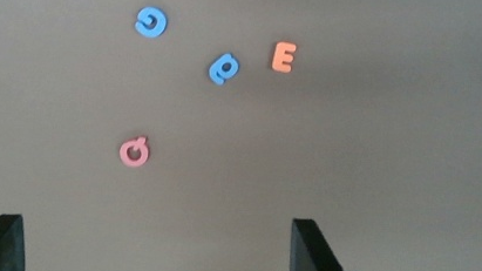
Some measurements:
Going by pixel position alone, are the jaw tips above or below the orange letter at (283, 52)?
below
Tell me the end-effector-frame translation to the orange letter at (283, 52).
right 11.5cm, up 5.1cm, forward 33.6cm
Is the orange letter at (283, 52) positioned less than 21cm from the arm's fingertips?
no
